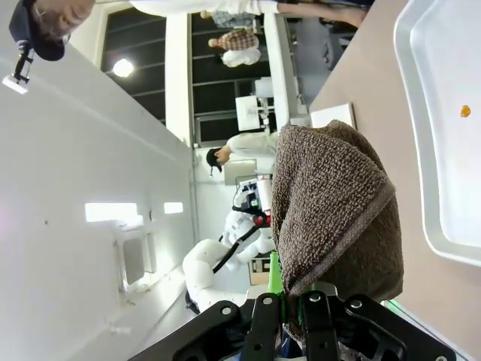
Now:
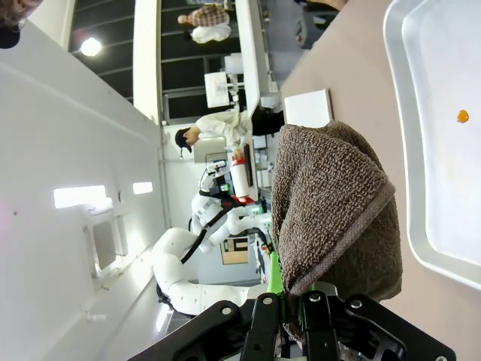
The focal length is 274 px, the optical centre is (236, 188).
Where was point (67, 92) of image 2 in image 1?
[101, 111]
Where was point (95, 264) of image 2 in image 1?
[123, 278]
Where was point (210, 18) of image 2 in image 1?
[240, 41]
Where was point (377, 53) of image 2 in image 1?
[391, 64]
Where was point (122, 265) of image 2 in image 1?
[150, 281]
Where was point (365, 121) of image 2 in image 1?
[384, 129]
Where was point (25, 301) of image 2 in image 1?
[50, 308]
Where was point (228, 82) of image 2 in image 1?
[259, 105]
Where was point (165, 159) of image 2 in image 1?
[196, 181]
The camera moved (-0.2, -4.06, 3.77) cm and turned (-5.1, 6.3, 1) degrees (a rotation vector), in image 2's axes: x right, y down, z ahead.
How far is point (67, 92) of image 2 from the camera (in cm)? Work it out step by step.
In image 1: (101, 111)
Lens distortion: too large to triangulate
Depth by eye ≈ 232.1 cm
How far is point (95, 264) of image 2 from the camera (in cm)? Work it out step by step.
In image 1: (123, 278)
Lens distortion: too large to triangulate
Depth by eye ≈ 257.6 cm
